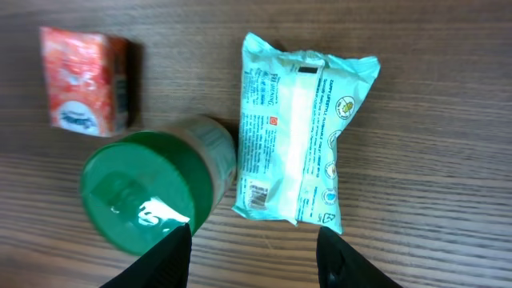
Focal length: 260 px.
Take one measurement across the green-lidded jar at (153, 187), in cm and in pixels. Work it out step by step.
Actual size ≈ 9.0 cm
Endpoints: (88, 213), (235, 155)
Apparent size = √((235 − 88)² + (213 − 155)²) = 158 px
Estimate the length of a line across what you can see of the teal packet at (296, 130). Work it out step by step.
Actual size ≈ 11.0 cm
Endpoints: (279, 219), (312, 51)
Apparent size = √((312 − 279)² + (219 − 51)²) = 171 px
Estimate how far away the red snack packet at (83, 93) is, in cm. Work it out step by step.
Actual size ≈ 7.1 cm
Endpoints: (83, 33), (84, 133)
Apparent size = √((84 − 83)² + (133 − 33)²) = 100 px
Depth = focal length × actual size ÷ apparent size = 260 × 7.1 ÷ 100 = 18.5 cm
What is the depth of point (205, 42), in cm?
18.5
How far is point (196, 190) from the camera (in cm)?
12.8
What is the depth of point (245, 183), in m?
0.18
